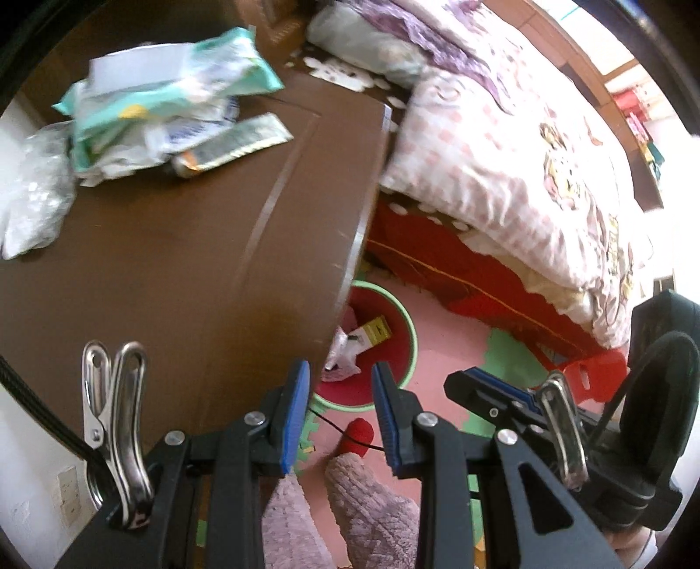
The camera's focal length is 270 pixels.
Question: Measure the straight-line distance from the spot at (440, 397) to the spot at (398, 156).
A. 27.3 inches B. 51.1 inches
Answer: A

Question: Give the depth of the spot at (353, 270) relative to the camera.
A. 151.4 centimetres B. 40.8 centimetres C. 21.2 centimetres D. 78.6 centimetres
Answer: C

